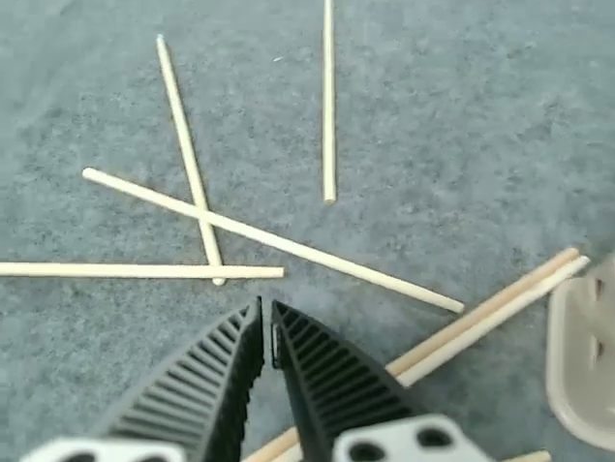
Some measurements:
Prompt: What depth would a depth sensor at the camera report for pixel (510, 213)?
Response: 22.6 cm

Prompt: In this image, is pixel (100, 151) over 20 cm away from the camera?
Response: yep

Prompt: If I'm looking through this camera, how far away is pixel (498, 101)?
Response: 26.9 cm

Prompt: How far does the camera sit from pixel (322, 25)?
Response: 30.2 cm

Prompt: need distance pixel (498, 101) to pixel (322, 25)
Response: 12.7 cm

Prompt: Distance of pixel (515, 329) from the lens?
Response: 19.4 cm

